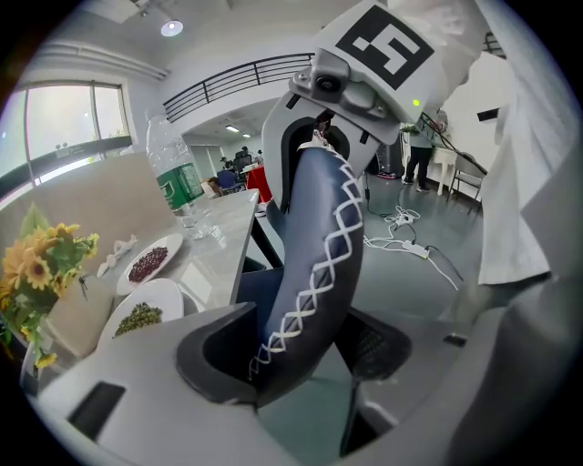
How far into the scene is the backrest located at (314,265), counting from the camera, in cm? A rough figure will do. 5
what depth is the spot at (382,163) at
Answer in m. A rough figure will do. 2.45
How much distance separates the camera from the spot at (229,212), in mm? 298
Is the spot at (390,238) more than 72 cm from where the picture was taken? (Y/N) Y
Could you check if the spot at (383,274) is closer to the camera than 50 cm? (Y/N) N
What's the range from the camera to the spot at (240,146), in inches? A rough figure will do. 189
